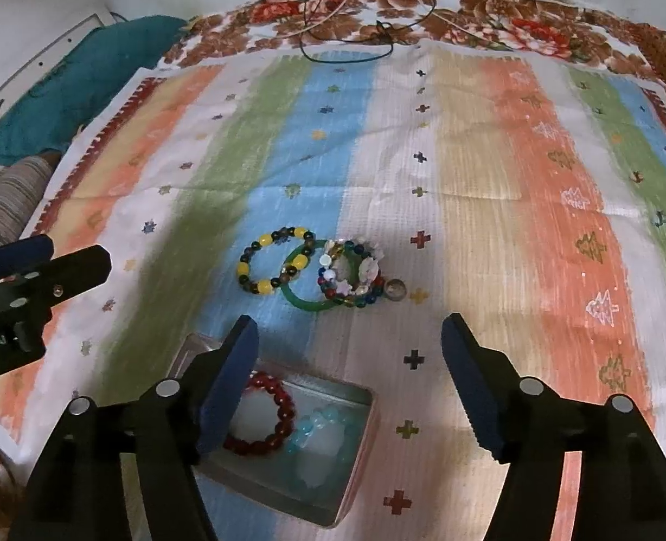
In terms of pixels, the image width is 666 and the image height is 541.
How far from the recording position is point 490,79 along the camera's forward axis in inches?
17.75

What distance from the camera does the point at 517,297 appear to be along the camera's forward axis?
265 mm

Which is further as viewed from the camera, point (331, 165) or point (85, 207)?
point (85, 207)

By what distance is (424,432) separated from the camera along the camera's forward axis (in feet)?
0.727

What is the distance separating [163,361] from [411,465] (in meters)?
0.233

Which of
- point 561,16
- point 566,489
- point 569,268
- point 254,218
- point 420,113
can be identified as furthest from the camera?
point 561,16

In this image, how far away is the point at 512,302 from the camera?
0.264 m

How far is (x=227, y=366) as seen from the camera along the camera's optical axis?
3.73 inches

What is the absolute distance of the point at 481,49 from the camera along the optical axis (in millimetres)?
514

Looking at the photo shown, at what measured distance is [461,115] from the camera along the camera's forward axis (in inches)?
15.94

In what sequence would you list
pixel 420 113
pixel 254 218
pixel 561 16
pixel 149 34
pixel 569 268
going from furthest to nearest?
pixel 149 34 → pixel 561 16 → pixel 420 113 → pixel 254 218 → pixel 569 268

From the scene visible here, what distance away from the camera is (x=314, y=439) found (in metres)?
0.232

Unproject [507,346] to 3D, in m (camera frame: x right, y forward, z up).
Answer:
(0.142, 0.243, -0.066)

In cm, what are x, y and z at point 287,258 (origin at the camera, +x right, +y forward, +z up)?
(-4.4, 32.5, 1.1)

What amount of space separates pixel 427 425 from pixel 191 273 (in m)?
0.271

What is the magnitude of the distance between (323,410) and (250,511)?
0.347ft

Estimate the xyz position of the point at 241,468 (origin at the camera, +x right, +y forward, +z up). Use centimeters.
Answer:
(-7.5, 22.6, -15.9)

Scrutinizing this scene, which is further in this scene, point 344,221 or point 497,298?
point 344,221

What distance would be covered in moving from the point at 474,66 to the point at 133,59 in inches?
33.34

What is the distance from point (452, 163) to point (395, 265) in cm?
15.3

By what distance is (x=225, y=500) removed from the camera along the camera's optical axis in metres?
0.209

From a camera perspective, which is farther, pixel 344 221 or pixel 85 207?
pixel 85 207

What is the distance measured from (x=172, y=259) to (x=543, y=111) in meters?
0.555
